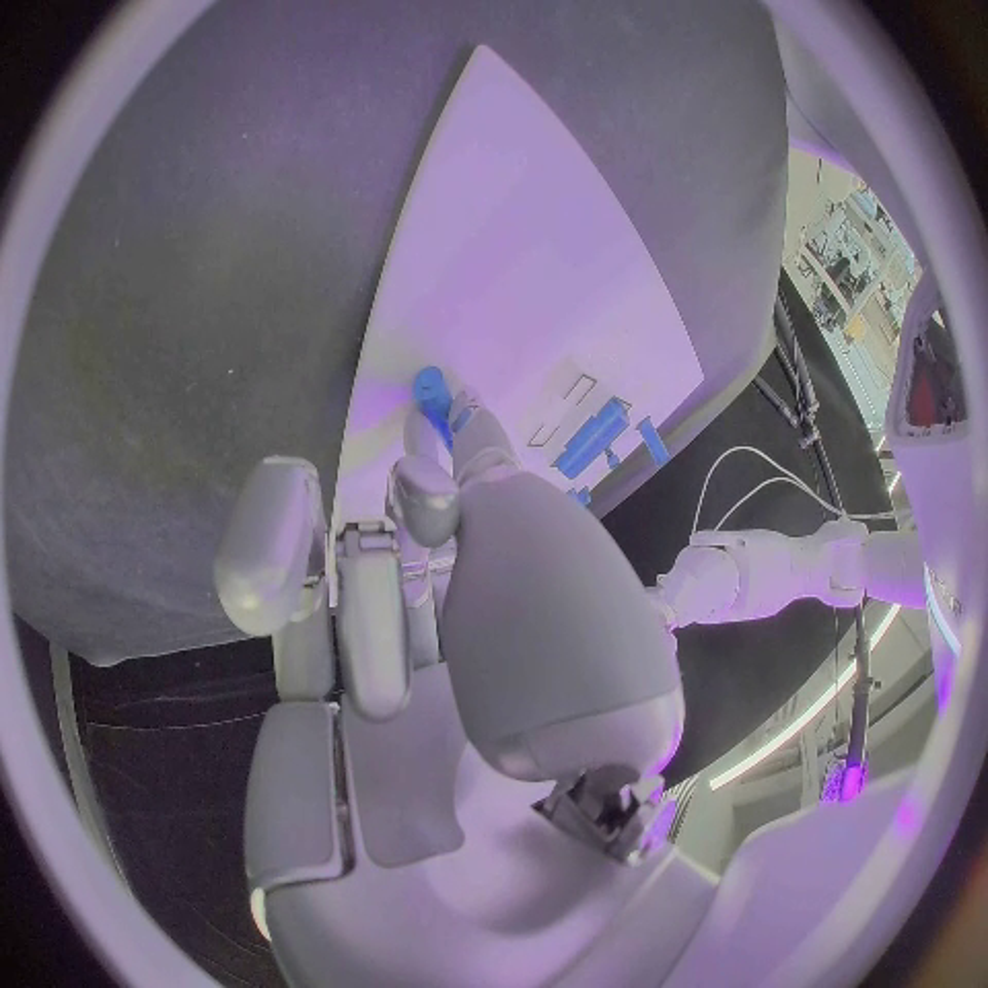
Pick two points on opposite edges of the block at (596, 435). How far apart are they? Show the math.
Physical size: about 6.1 cm
Edges: (560, 472), (626, 406)
Size in the image = sqrt((626 - 560)^2 + (472 - 406)^2) = 93 px
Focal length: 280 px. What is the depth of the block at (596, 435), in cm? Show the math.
Distance from the camera = focal length * physical size / size in the image = 280 * 6.1 / 93 = 18.4 cm
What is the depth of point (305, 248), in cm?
6.0
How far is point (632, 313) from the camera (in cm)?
13.8
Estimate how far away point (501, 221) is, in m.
0.08
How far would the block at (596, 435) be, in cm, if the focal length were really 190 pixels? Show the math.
Distance from the camera = focal length * physical size / size in the image = 190 * 6.1 / 93 = 12.5 cm
